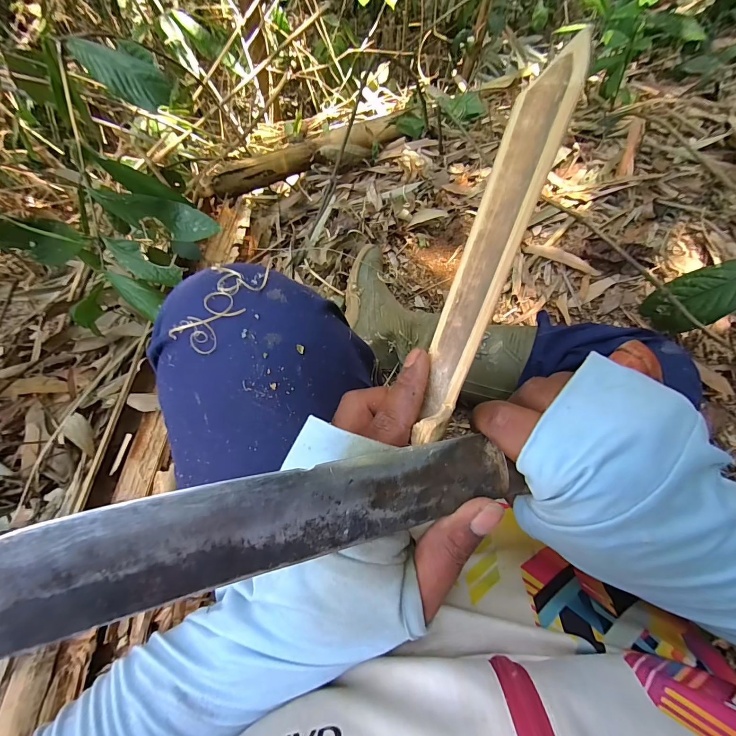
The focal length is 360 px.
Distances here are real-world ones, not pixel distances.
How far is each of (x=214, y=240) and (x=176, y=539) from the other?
2.448 ft

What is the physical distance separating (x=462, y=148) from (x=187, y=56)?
1189 mm

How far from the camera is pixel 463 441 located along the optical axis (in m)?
0.175

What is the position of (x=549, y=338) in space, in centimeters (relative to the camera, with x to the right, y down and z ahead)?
(24.5, -4.0, 48.4)

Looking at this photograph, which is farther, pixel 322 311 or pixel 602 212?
pixel 602 212

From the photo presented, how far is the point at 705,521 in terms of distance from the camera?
15.3 centimetres

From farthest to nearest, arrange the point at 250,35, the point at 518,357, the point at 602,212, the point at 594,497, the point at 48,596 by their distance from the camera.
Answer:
the point at 250,35, the point at 602,212, the point at 518,357, the point at 594,497, the point at 48,596

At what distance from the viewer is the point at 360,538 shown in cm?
15.1

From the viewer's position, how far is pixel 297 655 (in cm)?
17.2

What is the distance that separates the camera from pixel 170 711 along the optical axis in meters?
0.194

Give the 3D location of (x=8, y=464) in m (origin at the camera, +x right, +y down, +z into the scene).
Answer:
(-0.588, 0.157, 0.584)

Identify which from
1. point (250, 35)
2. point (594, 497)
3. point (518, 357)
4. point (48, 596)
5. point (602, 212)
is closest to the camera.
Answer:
point (48, 596)

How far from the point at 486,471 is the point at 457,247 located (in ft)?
2.291

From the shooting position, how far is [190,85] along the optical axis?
1432mm

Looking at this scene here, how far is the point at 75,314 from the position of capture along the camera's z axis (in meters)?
0.623

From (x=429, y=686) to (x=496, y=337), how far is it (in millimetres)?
445

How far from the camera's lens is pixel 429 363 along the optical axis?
188 millimetres

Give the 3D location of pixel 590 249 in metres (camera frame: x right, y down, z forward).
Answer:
(0.444, -0.236, 0.714)

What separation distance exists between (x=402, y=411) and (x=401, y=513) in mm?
46

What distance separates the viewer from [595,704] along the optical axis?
0.465 feet

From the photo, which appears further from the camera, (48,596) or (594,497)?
(594,497)

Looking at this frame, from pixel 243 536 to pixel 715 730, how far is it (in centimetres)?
19.7

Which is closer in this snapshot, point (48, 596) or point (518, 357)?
point (48, 596)
